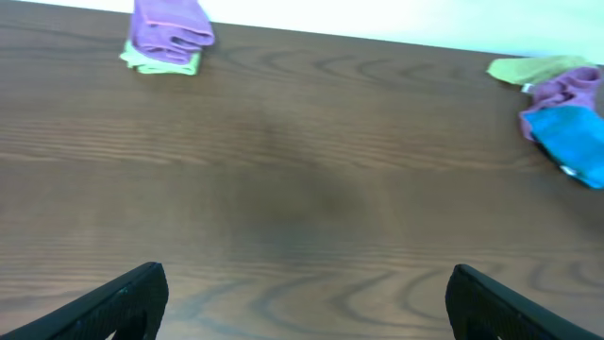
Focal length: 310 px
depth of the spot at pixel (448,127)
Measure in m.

0.633m

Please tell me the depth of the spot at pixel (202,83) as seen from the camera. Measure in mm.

570mm

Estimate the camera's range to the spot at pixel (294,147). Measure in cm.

54.0cm

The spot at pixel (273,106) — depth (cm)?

57.5cm

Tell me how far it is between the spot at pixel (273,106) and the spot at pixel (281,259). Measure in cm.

28.2cm

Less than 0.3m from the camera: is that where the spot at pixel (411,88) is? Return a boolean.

False

